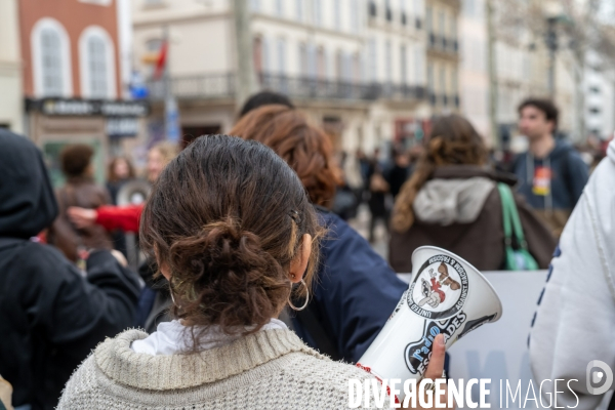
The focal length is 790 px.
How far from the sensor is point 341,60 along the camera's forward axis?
4025 centimetres

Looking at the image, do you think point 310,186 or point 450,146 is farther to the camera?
point 450,146

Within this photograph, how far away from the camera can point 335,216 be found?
2.45 m

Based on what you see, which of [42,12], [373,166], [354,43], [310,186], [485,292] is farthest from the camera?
[354,43]

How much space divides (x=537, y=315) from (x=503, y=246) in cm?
190

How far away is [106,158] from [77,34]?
12.3ft

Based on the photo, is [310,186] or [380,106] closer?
[310,186]

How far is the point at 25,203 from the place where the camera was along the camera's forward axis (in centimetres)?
270

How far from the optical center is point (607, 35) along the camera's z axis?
29.8 metres

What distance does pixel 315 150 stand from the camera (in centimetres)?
266

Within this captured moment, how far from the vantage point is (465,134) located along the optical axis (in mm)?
4426

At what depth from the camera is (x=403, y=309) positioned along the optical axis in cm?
181

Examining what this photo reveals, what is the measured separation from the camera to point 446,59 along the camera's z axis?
52.6 meters

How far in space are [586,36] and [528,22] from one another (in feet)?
7.18

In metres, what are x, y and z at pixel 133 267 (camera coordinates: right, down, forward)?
(-1.13, 0.40, 5.15)

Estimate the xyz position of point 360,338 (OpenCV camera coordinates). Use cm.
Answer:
(15, 38, 222)

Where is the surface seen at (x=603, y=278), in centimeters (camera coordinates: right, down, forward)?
(76, 19, 204)

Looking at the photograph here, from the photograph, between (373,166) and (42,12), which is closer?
(373,166)

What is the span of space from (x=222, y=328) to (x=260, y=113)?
4.76 feet

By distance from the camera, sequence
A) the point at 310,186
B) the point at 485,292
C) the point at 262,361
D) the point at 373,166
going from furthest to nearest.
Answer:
1. the point at 373,166
2. the point at 310,186
3. the point at 485,292
4. the point at 262,361

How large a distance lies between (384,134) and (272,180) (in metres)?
42.2

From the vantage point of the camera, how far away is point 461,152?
4426 millimetres

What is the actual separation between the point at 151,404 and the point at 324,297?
906mm
